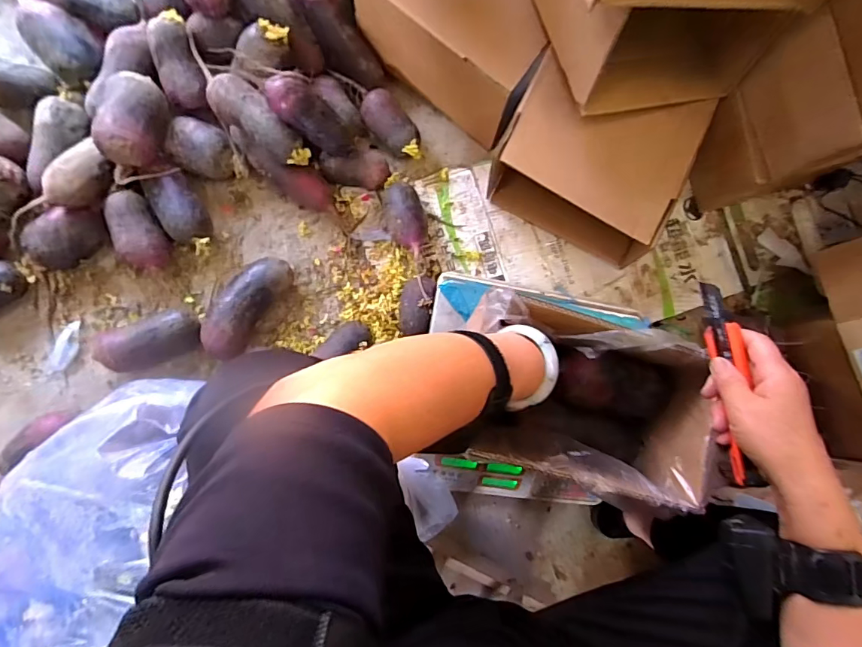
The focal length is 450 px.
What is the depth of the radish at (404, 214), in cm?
70.3
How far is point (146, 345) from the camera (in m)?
0.609
